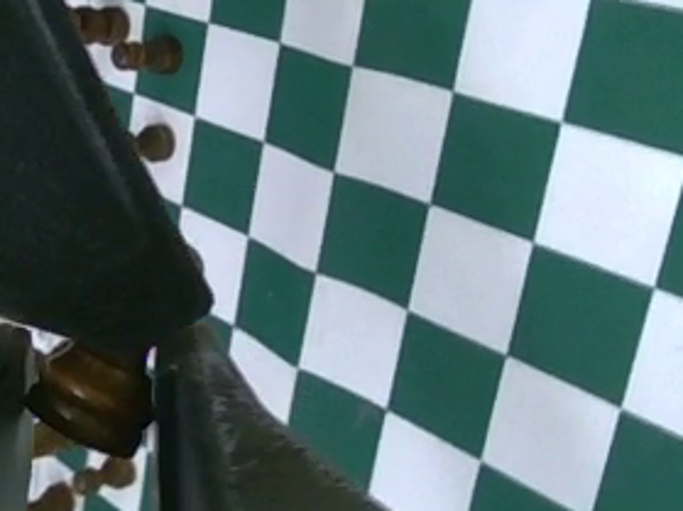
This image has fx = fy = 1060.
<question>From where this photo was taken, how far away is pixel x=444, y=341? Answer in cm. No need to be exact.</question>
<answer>35</answer>
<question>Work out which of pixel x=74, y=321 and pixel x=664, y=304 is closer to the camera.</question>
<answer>pixel x=74, y=321</answer>
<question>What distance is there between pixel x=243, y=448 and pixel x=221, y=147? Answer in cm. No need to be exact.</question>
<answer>31</answer>
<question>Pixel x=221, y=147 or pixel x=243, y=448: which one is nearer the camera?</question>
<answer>pixel x=243, y=448</answer>
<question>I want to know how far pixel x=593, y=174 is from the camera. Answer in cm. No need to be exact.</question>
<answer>31</answer>
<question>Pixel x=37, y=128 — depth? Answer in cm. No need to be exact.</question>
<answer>11</answer>
